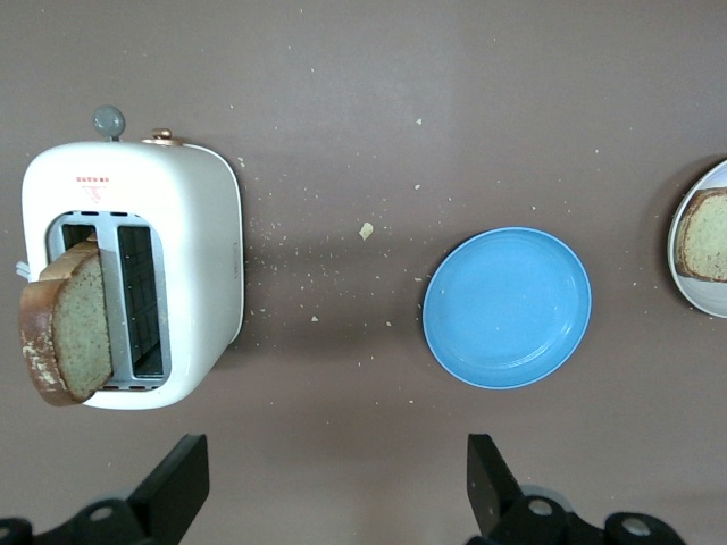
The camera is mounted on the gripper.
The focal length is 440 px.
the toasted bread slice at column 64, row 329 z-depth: 29.8 cm
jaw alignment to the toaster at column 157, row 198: 14.8 cm to the left, 10.7 cm up
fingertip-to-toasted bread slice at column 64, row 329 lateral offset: 19.7 cm to the left
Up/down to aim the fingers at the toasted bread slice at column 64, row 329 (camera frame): Up
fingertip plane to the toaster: 17.5 cm
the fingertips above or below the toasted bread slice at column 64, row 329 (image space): Below
